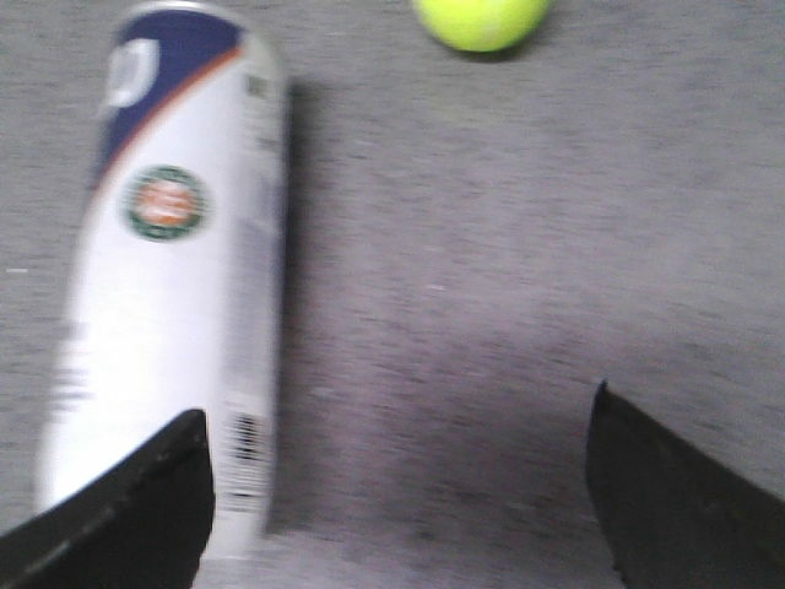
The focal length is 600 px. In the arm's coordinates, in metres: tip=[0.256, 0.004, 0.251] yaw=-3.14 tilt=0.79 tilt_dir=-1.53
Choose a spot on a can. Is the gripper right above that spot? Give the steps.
Can: at (173, 315)
Spot straight below the gripper: (416, 504)
Error right in the picture: about -0.080 m
Error up in the picture: about 0.056 m
Picture right, in the arm's axes = (cos(yaw), sin(yaw)) = (cos(-3.14), sin(-3.14)) = (-1.000, -0.002)
Picture up, in the arm's axes = (-sin(yaw), cos(yaw)) = (0.002, -1.000)
Move = error right * picture right + error up * picture up = -0.080 * (-1.000, -0.002) + 0.056 * (0.002, -1.000) = (0.080, -0.056) m
Target = tip + move = (0.256, 0.004) + (0.080, -0.056) = (0.336, -0.052) m
Length of the move = sqrt(0.080^2 + (-0.056)^2) = 0.098 m
Lined up (within 0.02 m)? 0.098 >= 0.02, so no
